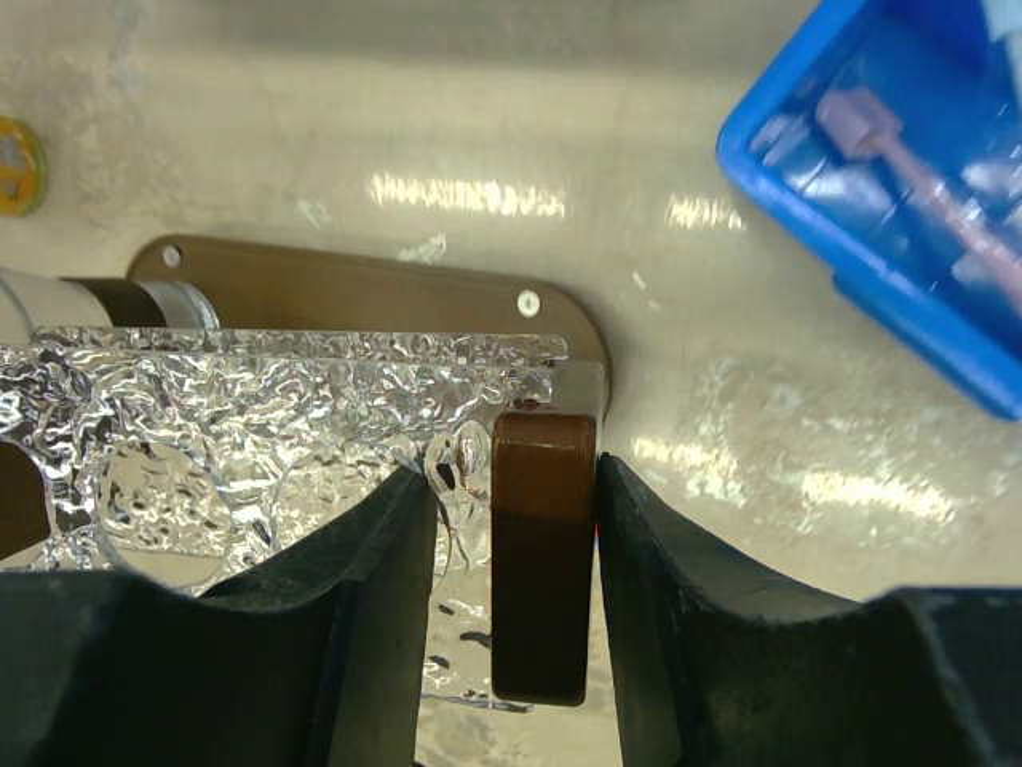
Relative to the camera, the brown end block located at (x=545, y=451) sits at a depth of 11.1cm.
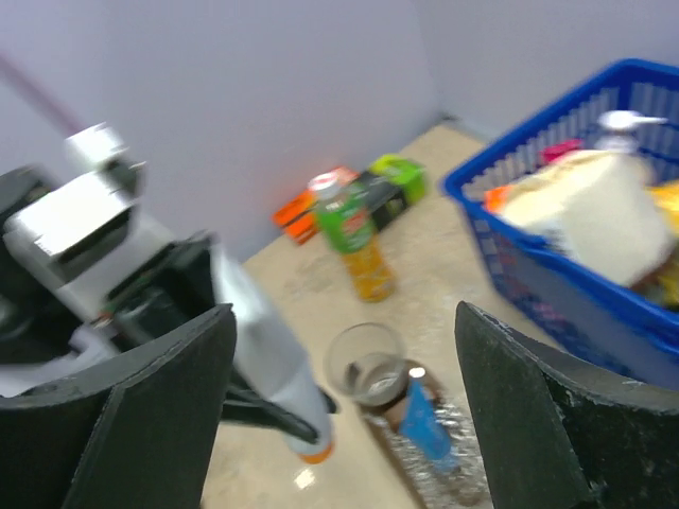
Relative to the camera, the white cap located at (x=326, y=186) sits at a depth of 48.8cm.
